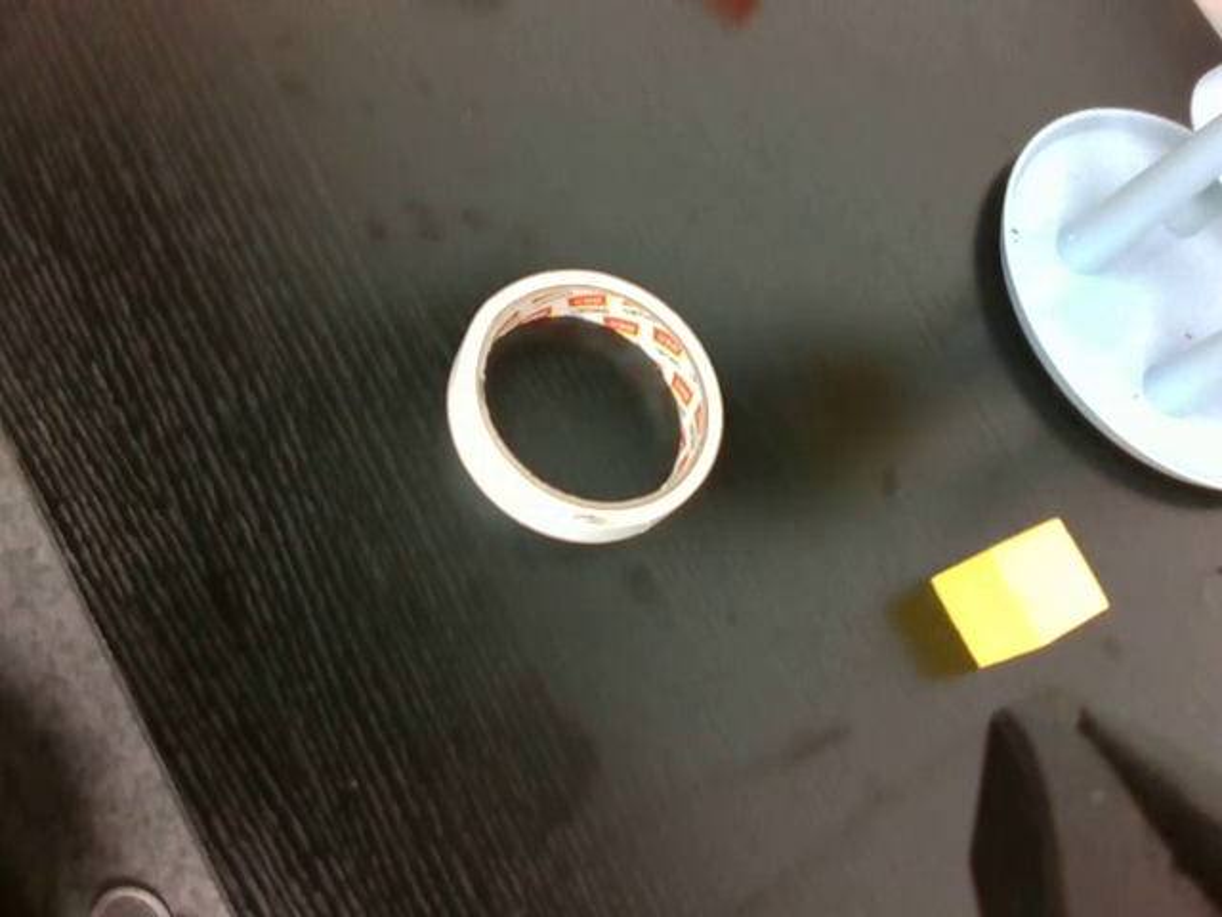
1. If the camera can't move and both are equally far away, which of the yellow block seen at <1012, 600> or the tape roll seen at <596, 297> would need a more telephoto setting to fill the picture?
The yellow block.
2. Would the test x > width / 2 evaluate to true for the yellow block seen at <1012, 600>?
Yes.
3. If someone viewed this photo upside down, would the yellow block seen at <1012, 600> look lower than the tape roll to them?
No.
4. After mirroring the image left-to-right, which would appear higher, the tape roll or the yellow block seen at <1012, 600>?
The tape roll.
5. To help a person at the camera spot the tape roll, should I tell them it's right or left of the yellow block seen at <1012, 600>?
Left.
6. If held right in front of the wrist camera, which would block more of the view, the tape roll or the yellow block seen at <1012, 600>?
The tape roll.
